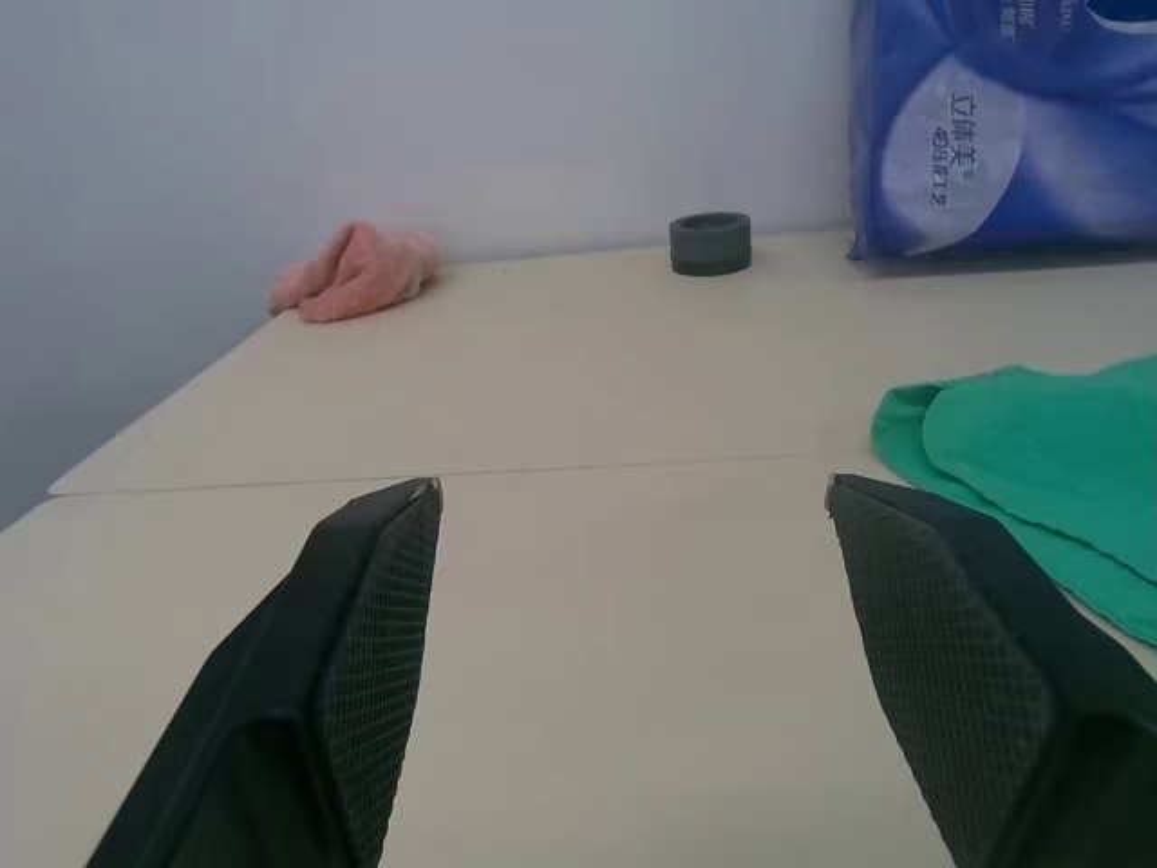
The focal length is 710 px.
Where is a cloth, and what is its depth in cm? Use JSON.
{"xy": [367, 270], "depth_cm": 56.8}
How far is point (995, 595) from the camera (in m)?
0.066
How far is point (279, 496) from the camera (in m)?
0.343
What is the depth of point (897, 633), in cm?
8.1
